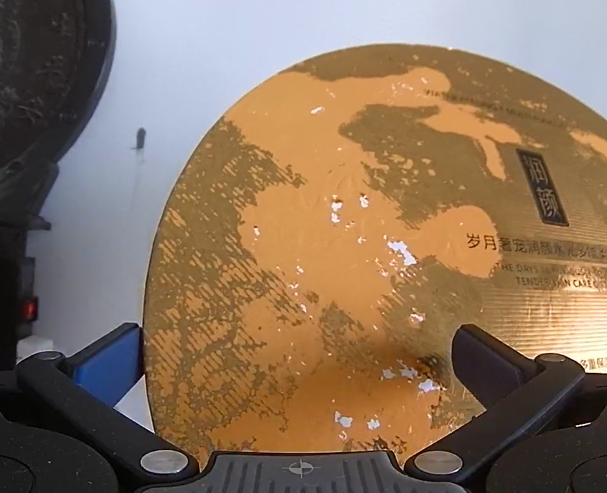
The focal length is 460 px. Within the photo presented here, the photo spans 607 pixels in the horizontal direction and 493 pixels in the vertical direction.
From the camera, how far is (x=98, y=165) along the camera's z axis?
54.9cm

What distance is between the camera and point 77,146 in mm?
541

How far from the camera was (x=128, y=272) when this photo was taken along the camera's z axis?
0.564 m

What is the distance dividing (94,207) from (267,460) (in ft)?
1.830

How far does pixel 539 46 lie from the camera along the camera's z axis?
2.147ft

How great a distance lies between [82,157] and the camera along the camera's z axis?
54.3 centimetres

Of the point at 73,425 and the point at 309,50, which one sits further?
the point at 309,50

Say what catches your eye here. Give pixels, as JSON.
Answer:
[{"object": "large round gold gift box", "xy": [390, 202]}]

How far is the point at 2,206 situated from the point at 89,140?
0.146 m

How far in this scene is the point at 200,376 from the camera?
12.9cm

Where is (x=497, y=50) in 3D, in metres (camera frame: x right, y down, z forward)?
(0.306, -0.304, 0.639)

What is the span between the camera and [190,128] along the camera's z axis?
57.0 centimetres

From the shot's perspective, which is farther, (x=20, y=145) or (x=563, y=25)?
(x=563, y=25)

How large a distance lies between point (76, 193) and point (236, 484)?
571 millimetres

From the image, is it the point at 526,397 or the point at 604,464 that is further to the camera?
the point at 526,397

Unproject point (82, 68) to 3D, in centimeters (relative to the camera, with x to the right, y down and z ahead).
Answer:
(-26.5, -20.9, 48.1)

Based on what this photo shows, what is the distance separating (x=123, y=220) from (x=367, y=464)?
21.83 inches

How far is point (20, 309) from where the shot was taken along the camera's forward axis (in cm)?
44.1
